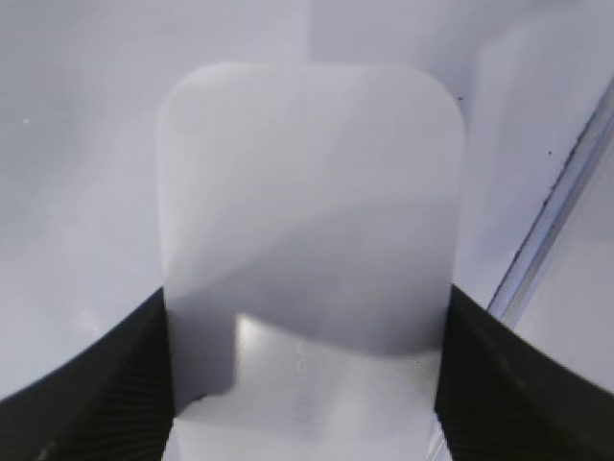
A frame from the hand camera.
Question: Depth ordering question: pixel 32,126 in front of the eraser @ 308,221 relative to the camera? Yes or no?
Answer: no

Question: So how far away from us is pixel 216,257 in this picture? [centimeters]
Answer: 9.6 centimeters

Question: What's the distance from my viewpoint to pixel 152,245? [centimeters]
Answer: 23.7 centimeters

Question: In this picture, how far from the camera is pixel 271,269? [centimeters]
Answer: 9.7 centimeters

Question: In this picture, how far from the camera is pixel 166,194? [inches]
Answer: 3.6 inches

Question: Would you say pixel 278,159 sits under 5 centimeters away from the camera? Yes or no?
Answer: no

